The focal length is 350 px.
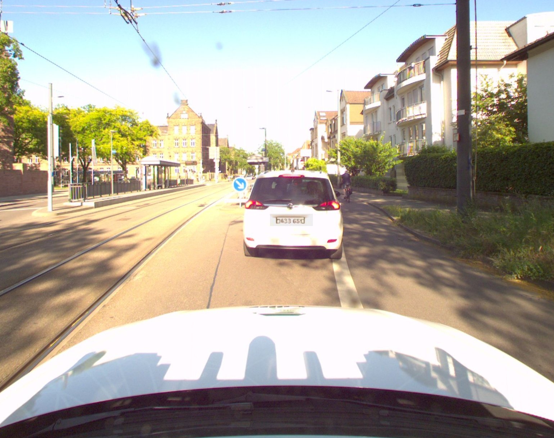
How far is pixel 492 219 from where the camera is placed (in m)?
7.41

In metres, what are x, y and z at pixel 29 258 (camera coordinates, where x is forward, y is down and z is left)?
(6.86, 0.73, 4.81)

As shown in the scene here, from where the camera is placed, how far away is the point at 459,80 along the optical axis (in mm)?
8403

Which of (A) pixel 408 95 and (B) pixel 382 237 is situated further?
(A) pixel 408 95

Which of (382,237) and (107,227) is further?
(107,227)

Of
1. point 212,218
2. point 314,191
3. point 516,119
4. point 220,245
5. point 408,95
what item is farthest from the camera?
point 408,95

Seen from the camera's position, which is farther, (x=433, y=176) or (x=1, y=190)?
(x=1, y=190)

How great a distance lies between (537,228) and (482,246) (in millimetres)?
889

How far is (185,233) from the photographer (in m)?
9.49

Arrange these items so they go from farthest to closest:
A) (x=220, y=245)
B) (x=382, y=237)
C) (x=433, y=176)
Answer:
1. (x=433, y=176)
2. (x=382, y=237)
3. (x=220, y=245)

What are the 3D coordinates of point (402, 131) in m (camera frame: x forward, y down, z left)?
(29.48, -7.44, -10.75)

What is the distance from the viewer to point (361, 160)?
29.9m

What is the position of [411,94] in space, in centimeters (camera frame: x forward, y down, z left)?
(2744, -999, -1086)

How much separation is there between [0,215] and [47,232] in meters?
6.73

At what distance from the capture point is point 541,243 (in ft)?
16.3

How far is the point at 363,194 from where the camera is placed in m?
24.9

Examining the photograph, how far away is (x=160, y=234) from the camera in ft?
31.0

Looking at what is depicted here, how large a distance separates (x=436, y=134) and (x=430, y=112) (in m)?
1.62

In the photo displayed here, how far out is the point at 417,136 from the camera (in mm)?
27259

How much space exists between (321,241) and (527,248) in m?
3.19

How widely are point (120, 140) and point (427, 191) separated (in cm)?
4665

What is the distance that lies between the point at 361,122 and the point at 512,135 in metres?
33.4

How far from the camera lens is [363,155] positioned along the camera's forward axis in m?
29.0
